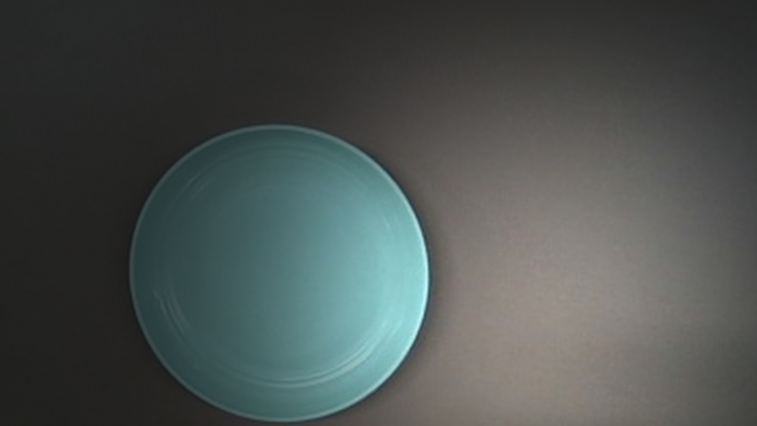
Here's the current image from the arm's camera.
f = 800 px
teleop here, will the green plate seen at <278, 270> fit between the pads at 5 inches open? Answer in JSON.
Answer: {"answer": false}
